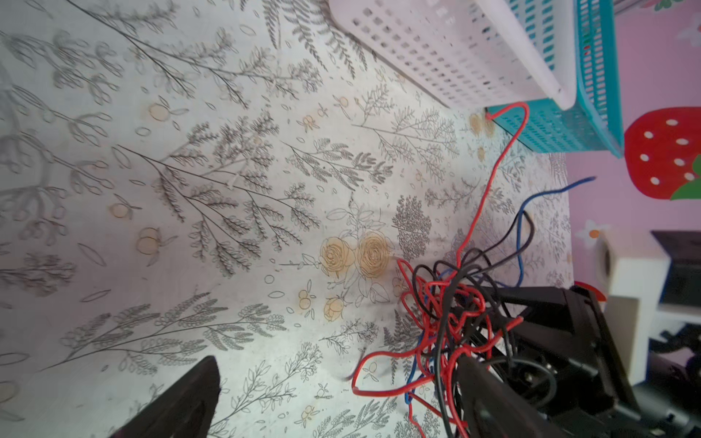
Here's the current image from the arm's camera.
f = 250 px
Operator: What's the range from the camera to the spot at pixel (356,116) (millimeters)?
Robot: 217 mm.
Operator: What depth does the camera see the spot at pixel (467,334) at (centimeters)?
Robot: 18.7 cm.
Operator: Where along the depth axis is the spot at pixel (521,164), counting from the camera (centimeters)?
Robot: 42.1 cm.
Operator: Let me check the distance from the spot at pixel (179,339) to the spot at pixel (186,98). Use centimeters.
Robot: 13.0 cm.
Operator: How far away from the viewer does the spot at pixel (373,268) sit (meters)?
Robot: 0.218 m.
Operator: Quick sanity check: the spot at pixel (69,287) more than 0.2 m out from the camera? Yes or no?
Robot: No.
